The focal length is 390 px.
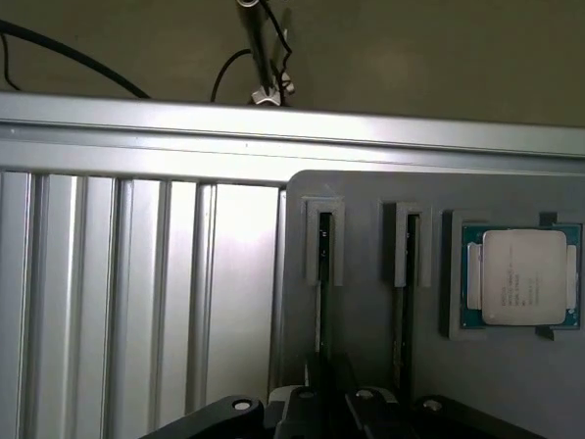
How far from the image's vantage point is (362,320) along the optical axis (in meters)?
0.179

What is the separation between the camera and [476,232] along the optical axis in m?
0.168

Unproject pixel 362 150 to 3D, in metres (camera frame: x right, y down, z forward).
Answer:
(0.034, -0.034, 0.190)

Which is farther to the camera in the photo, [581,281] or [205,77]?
[205,77]

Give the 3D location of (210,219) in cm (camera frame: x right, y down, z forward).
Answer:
(-4.0, 0.0, 19.0)

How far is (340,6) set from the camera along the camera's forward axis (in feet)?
3.459

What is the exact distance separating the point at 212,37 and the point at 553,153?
1039mm

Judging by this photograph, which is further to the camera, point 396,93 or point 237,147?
point 396,93

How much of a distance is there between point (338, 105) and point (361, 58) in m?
0.146

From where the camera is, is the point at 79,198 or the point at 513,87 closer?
the point at 79,198

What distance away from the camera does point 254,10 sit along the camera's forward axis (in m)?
0.373

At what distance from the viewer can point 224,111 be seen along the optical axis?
18.7 centimetres

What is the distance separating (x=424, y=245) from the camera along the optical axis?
0.517ft

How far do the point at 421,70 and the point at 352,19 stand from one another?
0.780ft

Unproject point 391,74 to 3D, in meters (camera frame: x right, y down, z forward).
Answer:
(0.273, -0.398, 1.054)

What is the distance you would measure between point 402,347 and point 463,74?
107.8 cm

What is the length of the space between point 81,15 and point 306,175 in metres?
1.176

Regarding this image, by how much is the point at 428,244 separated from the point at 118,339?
0.500 ft

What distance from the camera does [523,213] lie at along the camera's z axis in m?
0.179

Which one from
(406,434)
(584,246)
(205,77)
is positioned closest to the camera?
(406,434)

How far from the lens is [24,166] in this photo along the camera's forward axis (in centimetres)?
18.4

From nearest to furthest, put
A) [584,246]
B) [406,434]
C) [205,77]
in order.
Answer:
[406,434] < [584,246] < [205,77]

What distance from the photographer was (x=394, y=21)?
3.469 feet
